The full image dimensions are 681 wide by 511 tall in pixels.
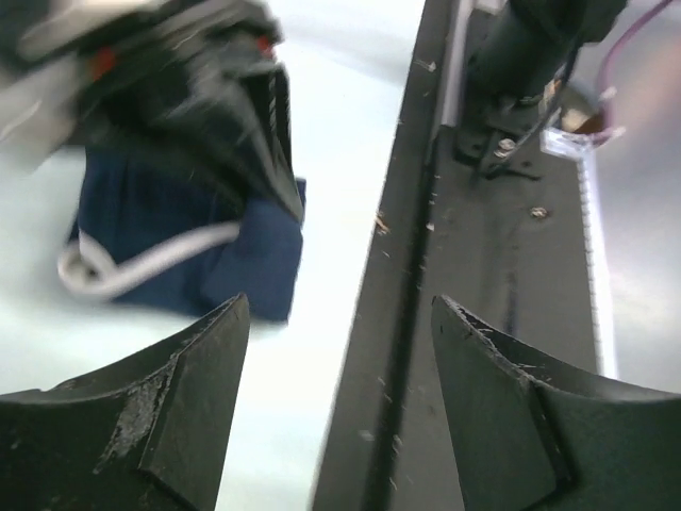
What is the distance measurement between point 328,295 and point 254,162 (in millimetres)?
93

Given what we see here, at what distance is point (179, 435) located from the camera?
0.291ft

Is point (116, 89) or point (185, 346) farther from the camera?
point (116, 89)

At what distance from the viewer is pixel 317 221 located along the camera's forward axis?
263 millimetres

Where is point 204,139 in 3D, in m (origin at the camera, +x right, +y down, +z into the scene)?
(-0.054, -0.046, 0.161)

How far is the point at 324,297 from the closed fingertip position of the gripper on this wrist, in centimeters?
9.1

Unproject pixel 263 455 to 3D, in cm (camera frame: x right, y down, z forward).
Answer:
(-3.8, 9.3, 19.7)

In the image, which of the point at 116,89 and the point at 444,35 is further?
the point at 444,35

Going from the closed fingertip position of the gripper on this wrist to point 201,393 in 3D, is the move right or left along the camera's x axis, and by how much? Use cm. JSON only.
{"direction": "left", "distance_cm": 3.3}

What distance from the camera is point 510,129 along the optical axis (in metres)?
0.321

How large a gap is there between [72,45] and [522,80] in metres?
0.303

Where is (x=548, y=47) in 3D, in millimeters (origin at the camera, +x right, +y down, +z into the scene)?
(145, -150, 291)

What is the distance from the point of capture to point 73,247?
0.701 ft

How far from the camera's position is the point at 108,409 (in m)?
0.062

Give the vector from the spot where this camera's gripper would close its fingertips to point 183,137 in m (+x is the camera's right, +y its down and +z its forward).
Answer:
(-0.060, -0.064, 0.010)

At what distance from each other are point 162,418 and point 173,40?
0.105 meters

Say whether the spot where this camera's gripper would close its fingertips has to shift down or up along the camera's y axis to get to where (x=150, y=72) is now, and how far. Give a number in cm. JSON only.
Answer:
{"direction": "up", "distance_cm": 7.3}

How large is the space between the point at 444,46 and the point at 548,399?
0.391 meters

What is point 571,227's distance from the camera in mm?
295

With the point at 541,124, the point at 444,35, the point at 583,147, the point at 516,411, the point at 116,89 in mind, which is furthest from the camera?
the point at 444,35

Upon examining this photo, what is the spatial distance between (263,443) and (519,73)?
1.013 feet

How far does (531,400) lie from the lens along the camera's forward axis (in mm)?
72

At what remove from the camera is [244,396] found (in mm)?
207

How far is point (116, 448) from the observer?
0.065 metres

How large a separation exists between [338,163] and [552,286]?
164mm

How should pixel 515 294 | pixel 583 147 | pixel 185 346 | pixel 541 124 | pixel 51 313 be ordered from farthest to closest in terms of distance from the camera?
1. pixel 583 147
2. pixel 541 124
3. pixel 515 294
4. pixel 51 313
5. pixel 185 346

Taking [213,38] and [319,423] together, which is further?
[319,423]
